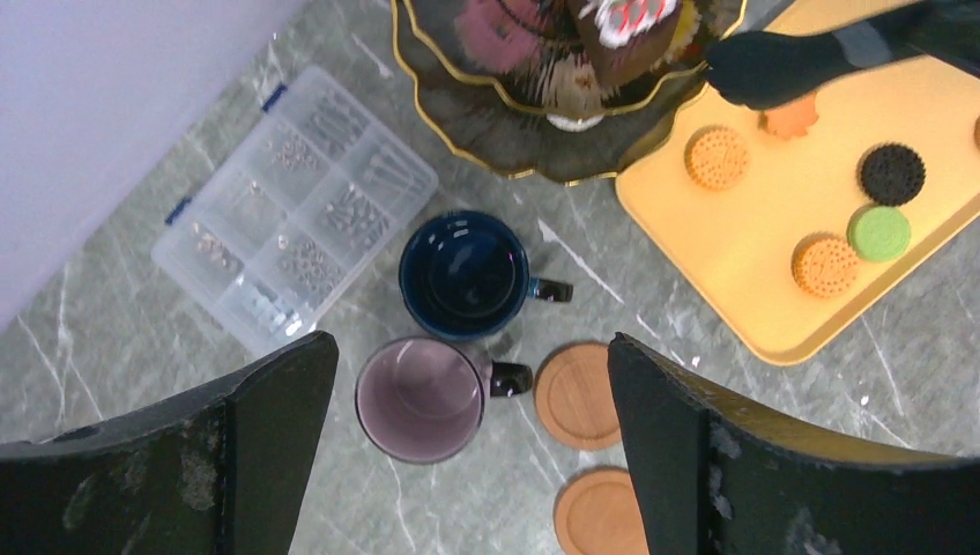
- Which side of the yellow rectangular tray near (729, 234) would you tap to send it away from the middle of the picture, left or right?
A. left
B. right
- A
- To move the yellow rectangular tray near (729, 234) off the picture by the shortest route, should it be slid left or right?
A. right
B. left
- A
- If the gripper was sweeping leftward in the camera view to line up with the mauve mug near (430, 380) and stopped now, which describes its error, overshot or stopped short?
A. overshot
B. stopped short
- B
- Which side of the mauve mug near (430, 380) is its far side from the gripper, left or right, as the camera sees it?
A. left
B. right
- A
